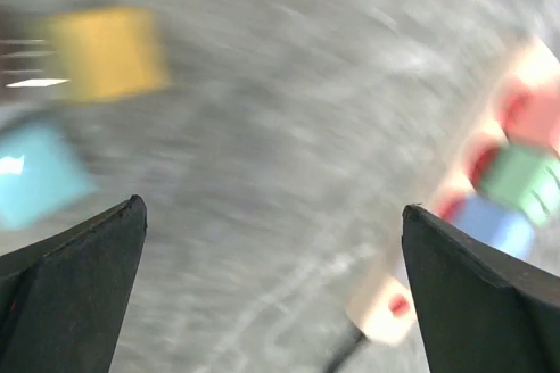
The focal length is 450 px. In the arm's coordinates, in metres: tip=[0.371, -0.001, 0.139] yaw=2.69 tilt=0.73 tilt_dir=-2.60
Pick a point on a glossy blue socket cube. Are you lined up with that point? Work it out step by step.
Glossy blue socket cube: at (23, 174)
Spot straight below the gripper: (187, 133)
Offset right in the picture: about -0.082 m
Offset up in the picture: about -0.007 m
Picture right, in the arm's axes = (cos(yaw), sin(yaw)) = (cos(2.69), sin(2.69)) = (-0.900, 0.436)
Picture up, in the arm's axes = (-sin(yaw), cos(yaw)) = (-0.436, -0.900)
Move = offset right * picture right + offset up * picture up = -0.082 * (-0.900, 0.436) + (-0.007) * (-0.436, -0.900) = (0.077, -0.029) m
Target = tip + move = (0.371, -0.001) + (0.077, -0.029) = (0.448, -0.030) m
Distance to move = sqrt(0.077^2 + (-0.029)^2) = 0.082 m
Lined up (within 0.02 m)? 0.082 >= 0.02, so no
